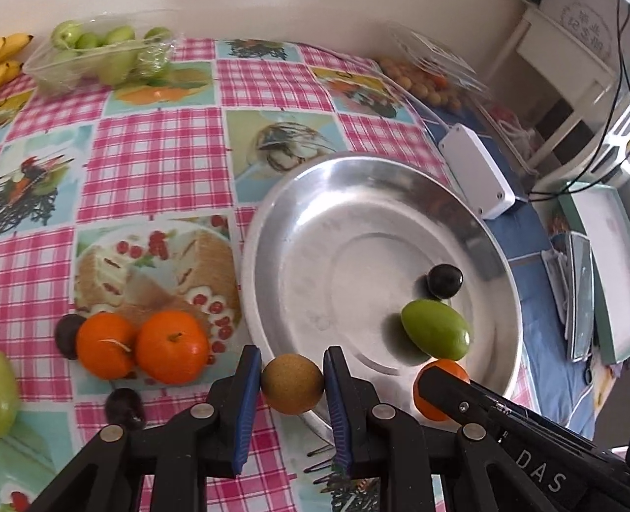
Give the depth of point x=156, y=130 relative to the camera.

8.8 in

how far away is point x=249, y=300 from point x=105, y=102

10.3 in

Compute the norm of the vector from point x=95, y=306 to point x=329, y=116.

10.9 in

